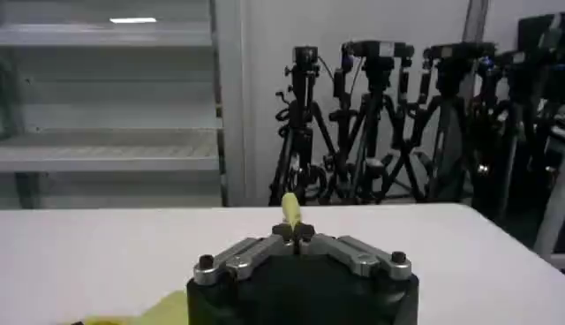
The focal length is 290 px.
Prompt: Which of these is closer to the viewer: pixel <249, 167> or pixel <33, 38>?
Response: pixel <33, 38>

Prompt: Pixel <515, 214> vs pixel <3, 218>: how much deeper into the scene is the first, in mm?
Response: 696mm

Prompt: Which has the lower depth value, pixel <71, 306> or pixel <132, 59>?
Response: pixel <71, 306>

Prompt: How far apart are pixel <132, 59> and pixel <71, 306> in real space, point to point, in mm?
Response: 1129mm

Prompt: What depth would a depth sensor at the camera report for pixel <48, 292>, in mm?
Response: 288mm

